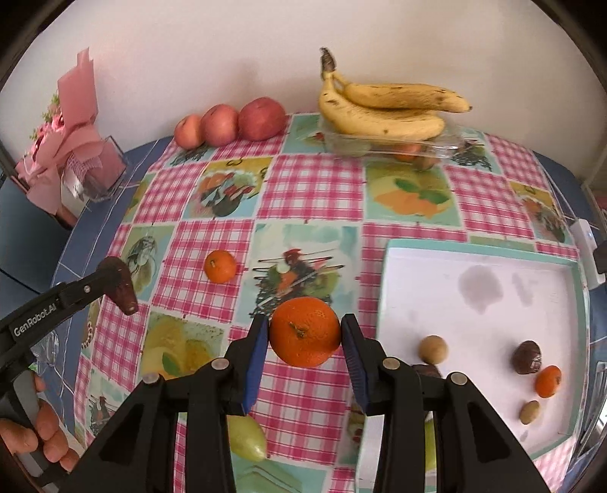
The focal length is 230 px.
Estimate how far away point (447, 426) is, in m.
0.047
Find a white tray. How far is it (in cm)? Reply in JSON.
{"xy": [488, 300], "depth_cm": 18.3}
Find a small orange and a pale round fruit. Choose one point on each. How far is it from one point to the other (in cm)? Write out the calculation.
Small orange: pixel (304, 325), depth: about 10.8 cm
Pale round fruit: pixel (433, 350), depth: about 15.9 cm
Offset across the image: about 11.4 cm
Depth offset = 15.9 - 10.8 = 5.1 cm
Straight-line distance = sqrt(offset across the image^2 + depth offset^2) = sqrt(11.4^2 + 5.1^2) = 12.5 cm
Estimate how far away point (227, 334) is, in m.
0.222
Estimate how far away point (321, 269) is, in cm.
23.6
